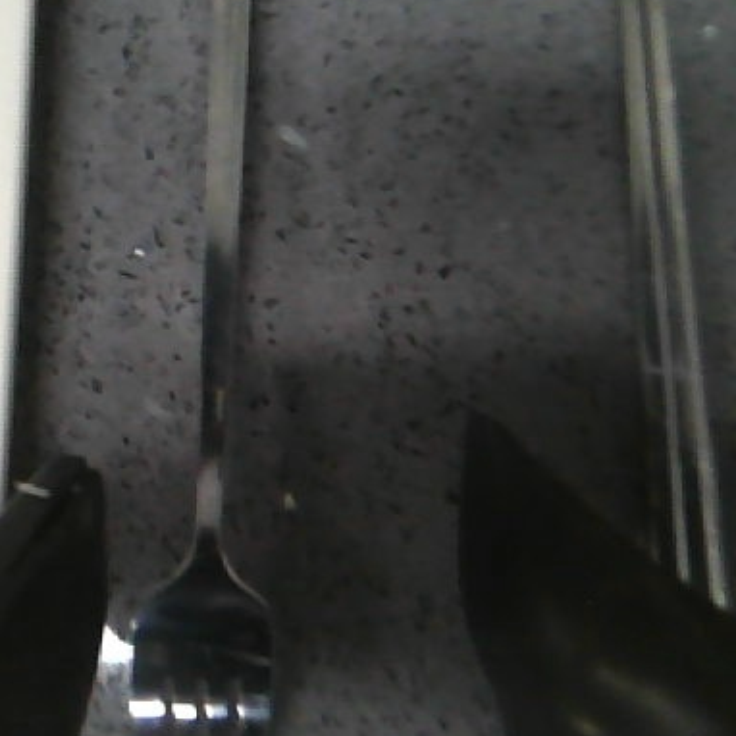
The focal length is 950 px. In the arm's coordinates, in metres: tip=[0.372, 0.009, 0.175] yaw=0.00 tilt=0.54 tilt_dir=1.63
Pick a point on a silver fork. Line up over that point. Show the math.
Silver fork: at (201, 669)
Where the gripper would land: (302, 490)
Gap right in the image ~ -0.018 m
Gap up in the image ~ -0.029 m
Image right, in the arm's axes = (cos(yaw), sin(yaw)) = (cos(0.00), sin(0.00)) = (1.000, 0.000)
Image up, in the arm's axes = (-sin(yaw), cos(yaw)) = (0.000, 1.000)
Move = gap right * image right + gap up * image up = -0.018 * (1.000, 0.000) + (-0.029) * (0.000, 1.000) = (-0.018, -0.029) m
New position = tip + move = (0.372, 0.009) + (-0.018, -0.029) = (0.354, -0.020) m
Length of the move = sqrt((-0.018)**2 + (-0.029)**2) = 0.034 m
Lined up to begin with (within 0.02 m)? 0.034 >= 0.02, so no
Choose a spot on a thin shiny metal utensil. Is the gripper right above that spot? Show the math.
Thin shiny metal utensil: at (684, 494)
Where the gripper would land: (302, 490)
Gap right in the image ~ 0.070 m
Gap up in the image ~ -0.002 m
Image right, in the arm's axes = (cos(yaw), sin(yaw)) = (cos(0.00), sin(0.00)) = (1.000, 0.000)
Image up, in the arm's axes = (-sin(yaw), cos(yaw)) = (0.000, 1.000)
Move = gap right * image right + gap up * image up = 0.070 * (1.000, 0.000) + (-0.002) * (0.000, 1.000) = (0.070, -0.002) m
New position = tip + move = (0.372, 0.009) + (0.070, -0.002) = (0.442, 0.007) m
Length of the move = sqrt(0.070**2 + (-0.002)**2) = 0.070 m
Lined up (within 0.02 m)? 0.070 >= 0.02, so no
